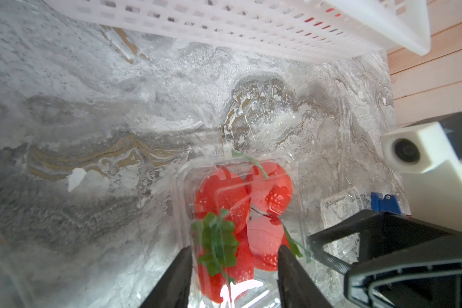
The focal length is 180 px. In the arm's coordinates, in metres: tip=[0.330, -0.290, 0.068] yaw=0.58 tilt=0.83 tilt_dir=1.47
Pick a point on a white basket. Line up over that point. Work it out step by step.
White basket: at (316, 26)
Where the gripper would land: (196, 231)
Error right in the image ~ 0.051 m
Error up in the image ~ 0.134 m
Image right, in the arm's axes = (cos(yaw), sin(yaw)) = (cos(0.58), sin(0.58)) = (0.836, 0.548)
Image up, in the arm's axes = (-sin(yaw), cos(yaw)) = (-0.548, 0.836)
Move = error right * image right + error up * image up = 0.051 * (0.836, 0.548) + 0.134 * (-0.548, 0.836) = (-0.031, 0.140) m
Target = tip + move = (0.330, -0.290) + (-0.031, 0.140) = (0.299, -0.150) m
Distance to move = sqrt((-0.031)**2 + 0.140**2) = 0.143 m
Lined up before moving (within 0.02 m)? 0.143 >= 0.02, so no
